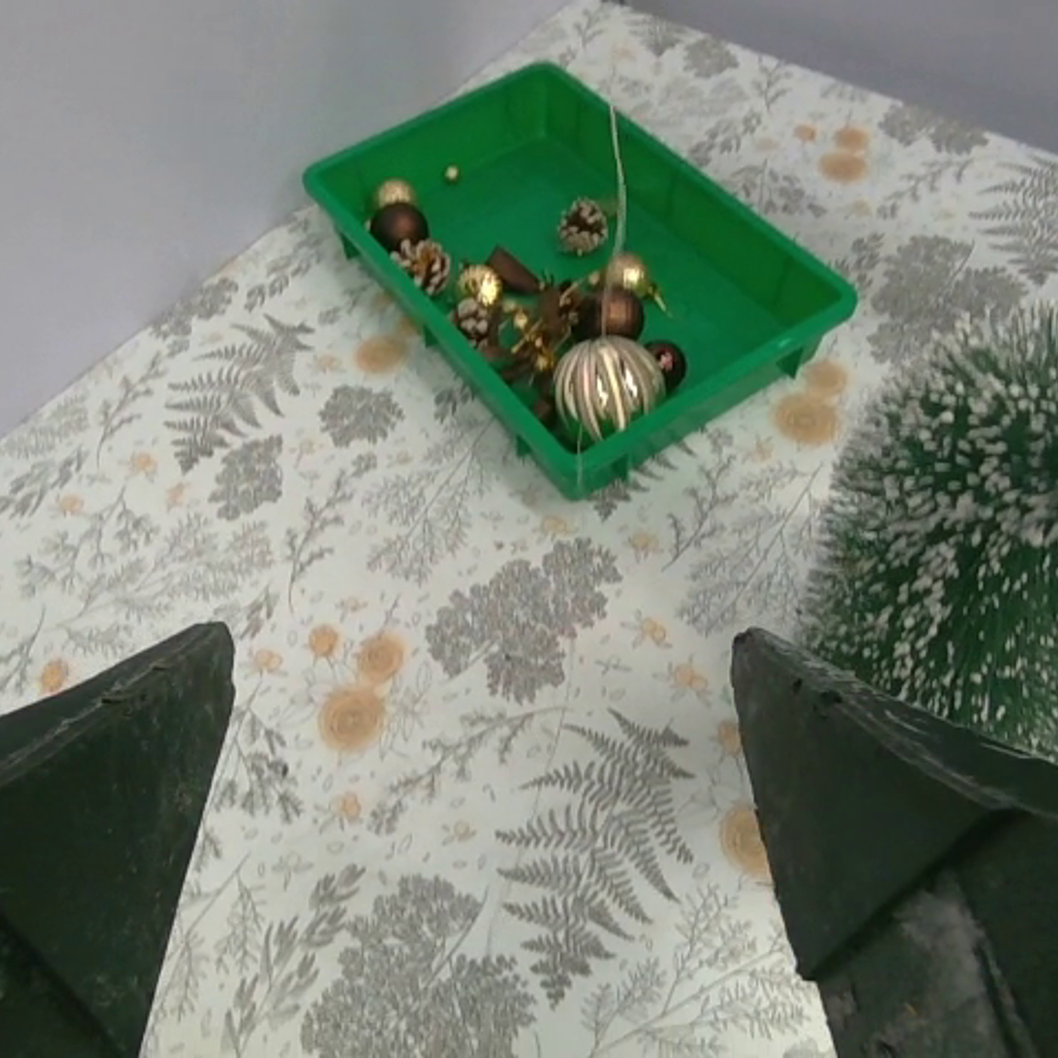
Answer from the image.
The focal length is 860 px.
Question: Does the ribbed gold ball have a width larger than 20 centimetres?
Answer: No

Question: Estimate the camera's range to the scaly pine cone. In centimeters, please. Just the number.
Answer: 67.0

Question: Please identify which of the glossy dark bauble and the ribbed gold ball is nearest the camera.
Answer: ribbed gold ball

